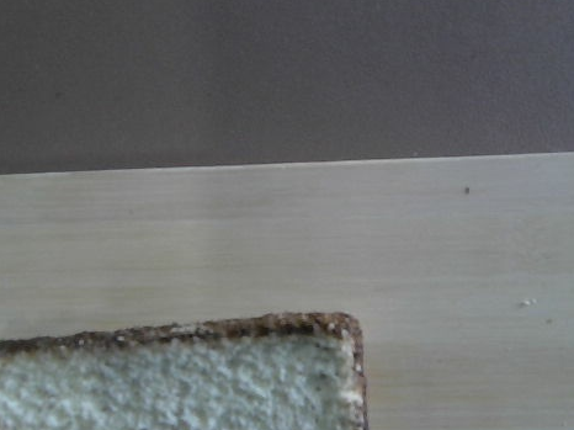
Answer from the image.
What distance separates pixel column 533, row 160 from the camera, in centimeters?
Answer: Somewhere near 16.6 cm.
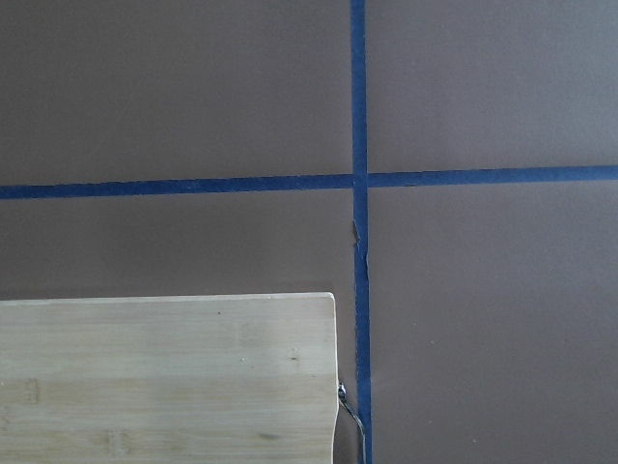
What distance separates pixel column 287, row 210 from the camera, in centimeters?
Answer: Somewhere near 32.4 cm.
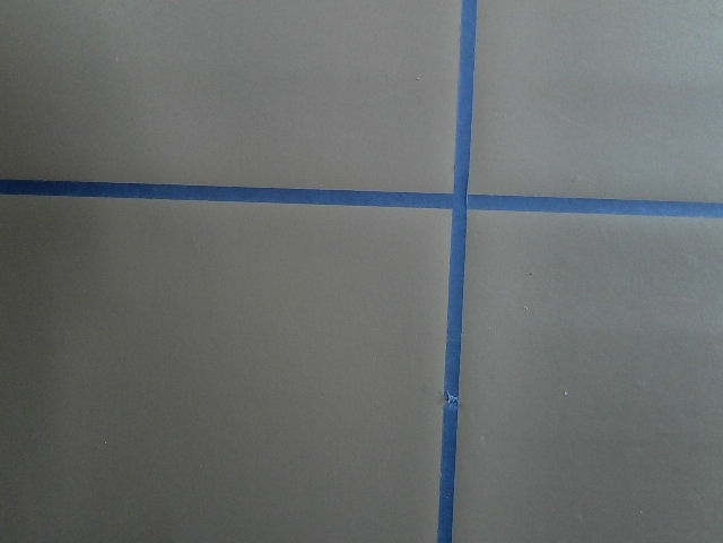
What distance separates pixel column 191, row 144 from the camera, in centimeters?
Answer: Somewhere near 34.7 cm.
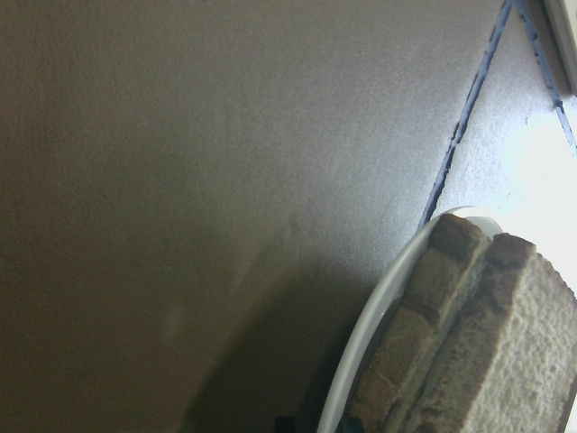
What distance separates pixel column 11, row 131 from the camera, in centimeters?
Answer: Somewhere near 9.5 cm.
